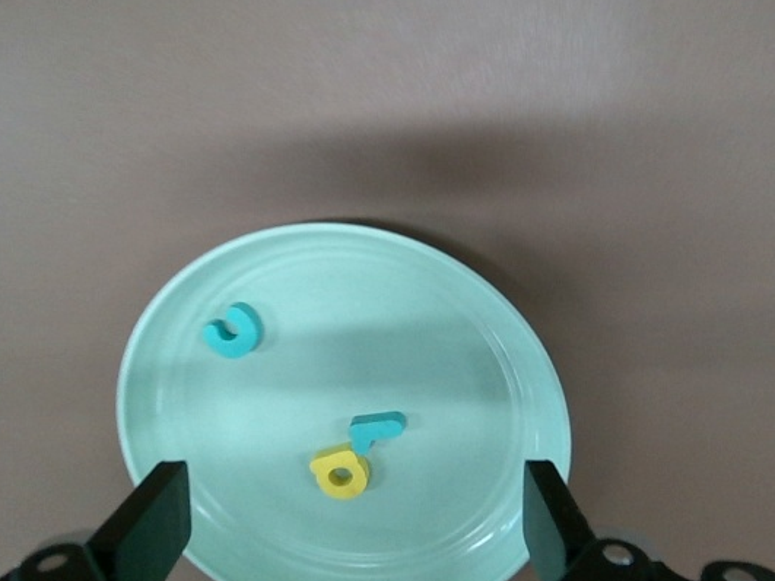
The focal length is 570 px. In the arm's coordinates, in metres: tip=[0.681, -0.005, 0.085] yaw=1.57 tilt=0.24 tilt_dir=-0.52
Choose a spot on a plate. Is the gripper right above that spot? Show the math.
Plate: at (378, 324)
Where the gripper would land: (394, 342)
Error right in the picture ~ -0.006 m
Error up in the picture ~ 0.009 m
Picture right, in the arm's axes = (cos(yaw), sin(yaw)) = (cos(1.57), sin(1.57)) = (0.001, 1.000)
Picture up, in the arm's axes = (-sin(yaw), cos(yaw)) = (-1.000, 0.001)
Move = error right * picture right + error up * picture up = -0.006 * (0.001, 1.000) + 0.009 * (-1.000, 0.001) = (-0.009, -0.006) m
Goal = tip + move = (0.681, -0.005) + (-0.009, -0.006) = (0.672, -0.011) m
Distance to move = sqrt((-0.009)**2 + (-0.006)**2) = 0.011 m
Lined up (within 0.02 m)? 0.011 < 0.02, so yes
